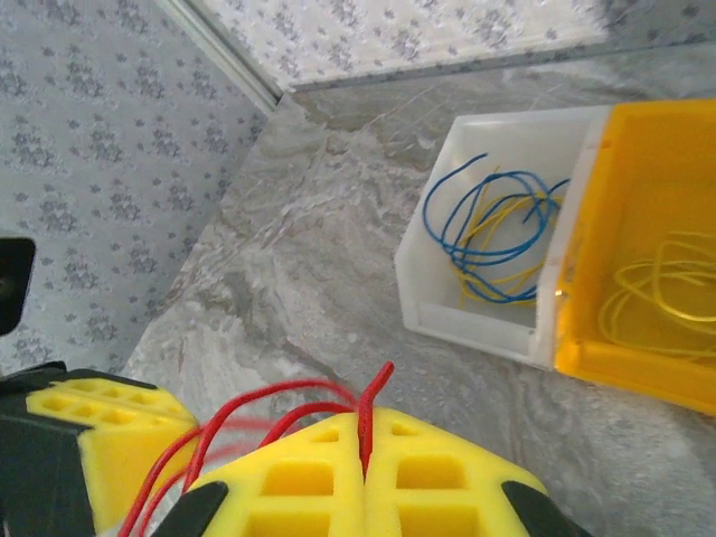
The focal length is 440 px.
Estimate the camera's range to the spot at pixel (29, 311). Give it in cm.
About 57.9cm from the camera.
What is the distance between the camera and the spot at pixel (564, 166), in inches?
I'd say 13.4in.
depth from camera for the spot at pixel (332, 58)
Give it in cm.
Maybe 63.0cm.
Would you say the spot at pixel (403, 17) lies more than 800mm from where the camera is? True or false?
false
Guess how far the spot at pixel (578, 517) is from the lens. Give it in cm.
I'd estimate 27.0cm.
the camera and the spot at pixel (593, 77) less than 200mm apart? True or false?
false
